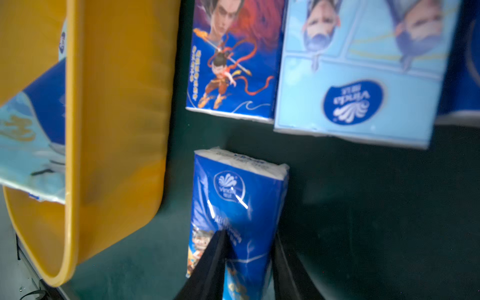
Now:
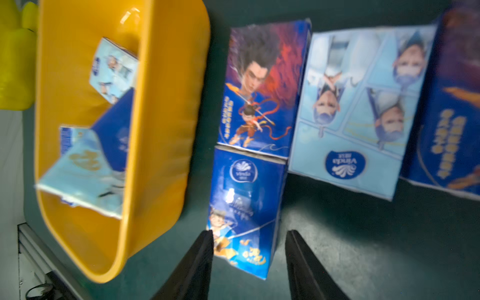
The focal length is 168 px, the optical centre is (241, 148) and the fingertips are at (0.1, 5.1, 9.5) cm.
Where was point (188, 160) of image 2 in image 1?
[164, 139]
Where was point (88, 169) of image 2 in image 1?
[16, 140]
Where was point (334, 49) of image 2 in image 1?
out of view
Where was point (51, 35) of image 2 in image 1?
out of view
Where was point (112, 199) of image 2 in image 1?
[51, 178]
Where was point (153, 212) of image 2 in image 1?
[117, 199]
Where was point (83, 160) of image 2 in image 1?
[9, 127]
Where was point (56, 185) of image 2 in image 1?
out of view
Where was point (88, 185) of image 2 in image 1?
[17, 160]
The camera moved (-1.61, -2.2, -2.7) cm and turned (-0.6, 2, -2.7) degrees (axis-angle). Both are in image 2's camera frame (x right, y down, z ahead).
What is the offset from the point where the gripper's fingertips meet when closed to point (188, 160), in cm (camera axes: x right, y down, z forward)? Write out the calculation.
Match in image 1: (164, 139)
Lens distortion: small
Without the rotation = (164, 139) rotated by (0.6, -2, 2.7) degrees = (157, 133)
Disparity in x = 157 − 188 = -31 px
Pixels from centre = 157 − 241 = -84 px
Depth = (focal length × move right − pixels from centre × move ahead) / disparity = (168 × (-1.61) − (-84) × (-2.7)) / (-31) = (-270.48 − 226.8) / (-31) = -497.28 / (-31) = 16.0 cm
Right of the camera = (x − centre x) × depth / focal length = (188 − 241) × 16.0 / 168 = -5.0 cm
Down from the camera = (y − centre y) × depth / focal length = (160 − 148) × 16.0 / 168 = 1.1 cm
From the fingertips = (right, down, depth) − fingertips = (-5.0, 1.1, 16.0) − (0.1, 5.1, 9.5) = (-5.1, -4.0, 6.5) cm
Would closing now pinch that exact spot? no
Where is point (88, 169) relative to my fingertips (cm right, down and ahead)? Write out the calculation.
Match in image 1: (16, 140)
Lens distortion: small
Without the rotation = (16, 140) rotated by (0.6, -2, 2.7) degrees = (-1, 127)
Disparity in x = -1 − 88 = -89 px
Pixels from centre = -1 − 241 = -242 px
Depth = (focal length × move right − pixels from centre × move ahead) / disparity = (168 × (-1.61) − (-242) × (-2.7)) / (-89) = (-270.48 − 653.4) / (-89) = -923.88 / (-89) = 10.4 cm
Right of the camera ≈ -9.6 cm
Down from the camera ≈ 1.2 cm
From the fingertips = (right, down, depth) − fingertips = (-9.6, 1.2, 10.4) − (0.1, 5.1, 9.5) = (-9.7, -3.9, 0.9) cm
Would closing now pinch that exact spot? no
